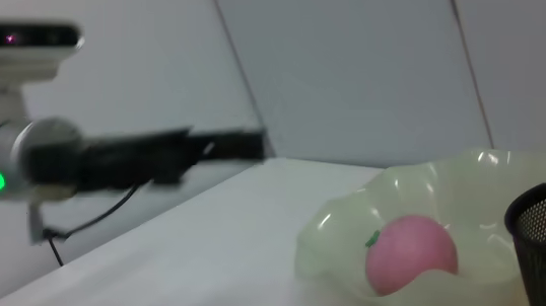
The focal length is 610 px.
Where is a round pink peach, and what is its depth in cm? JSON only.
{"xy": [410, 252], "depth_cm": 43.1}
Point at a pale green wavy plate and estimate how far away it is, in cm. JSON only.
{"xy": [342, 240], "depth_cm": 53.3}
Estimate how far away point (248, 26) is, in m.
0.879
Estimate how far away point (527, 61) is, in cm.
54.4
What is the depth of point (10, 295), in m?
0.801
